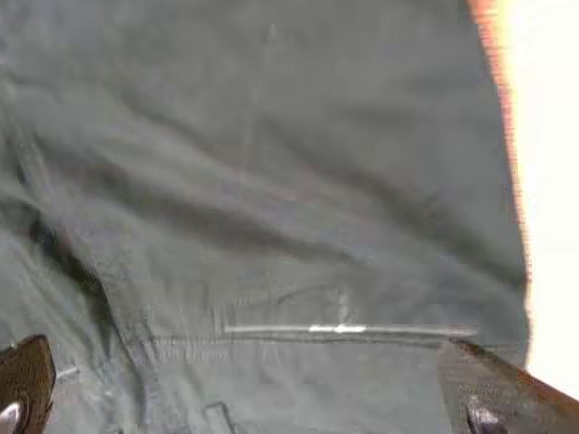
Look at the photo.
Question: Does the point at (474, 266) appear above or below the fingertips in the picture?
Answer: The point at (474, 266) appears above the fingertips in the picture.

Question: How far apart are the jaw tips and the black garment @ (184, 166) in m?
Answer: That's about 0.150 m.

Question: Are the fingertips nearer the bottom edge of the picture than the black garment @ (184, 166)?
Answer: Yes.

